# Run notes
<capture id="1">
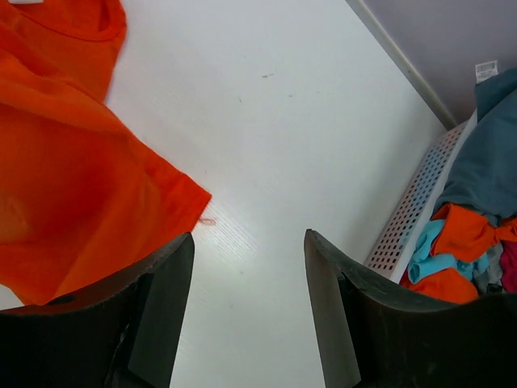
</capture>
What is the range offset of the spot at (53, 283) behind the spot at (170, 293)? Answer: 19.9 centimetres
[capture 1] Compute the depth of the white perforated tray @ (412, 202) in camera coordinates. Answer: 46.4 centimetres
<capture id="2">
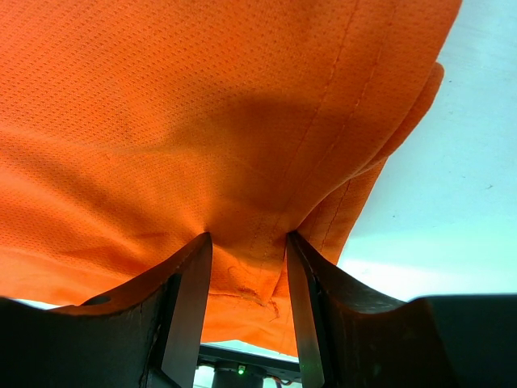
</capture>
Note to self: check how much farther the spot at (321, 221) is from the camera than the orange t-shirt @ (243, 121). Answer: 3.5 centimetres
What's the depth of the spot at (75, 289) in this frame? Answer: 20.1 centimetres
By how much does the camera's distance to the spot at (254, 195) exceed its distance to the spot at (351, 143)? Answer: 2.2 centimetres
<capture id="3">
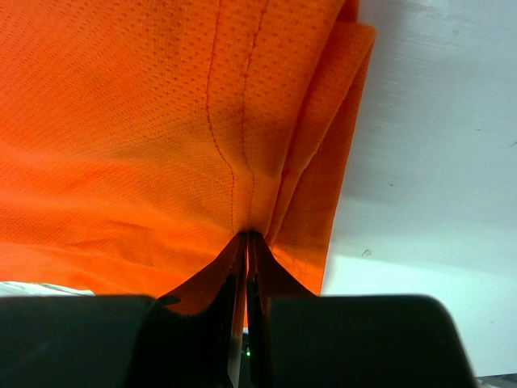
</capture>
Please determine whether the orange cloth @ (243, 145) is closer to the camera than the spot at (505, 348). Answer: yes
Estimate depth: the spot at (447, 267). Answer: 15.0 centimetres
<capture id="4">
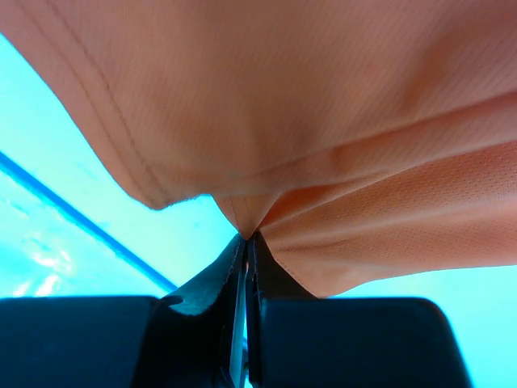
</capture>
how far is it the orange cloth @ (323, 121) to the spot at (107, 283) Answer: 24.4 centimetres
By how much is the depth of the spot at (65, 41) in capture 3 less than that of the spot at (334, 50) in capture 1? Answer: 39.3 centimetres
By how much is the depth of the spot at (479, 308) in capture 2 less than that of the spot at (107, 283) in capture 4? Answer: 23.7 centimetres
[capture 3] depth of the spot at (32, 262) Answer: 23.5 centimetres
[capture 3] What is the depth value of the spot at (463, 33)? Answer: 6.6 centimetres
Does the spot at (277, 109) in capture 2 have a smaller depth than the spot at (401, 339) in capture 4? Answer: no
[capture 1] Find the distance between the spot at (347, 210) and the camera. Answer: 47.9 centimetres
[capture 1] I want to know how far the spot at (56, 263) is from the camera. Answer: 30.9 centimetres
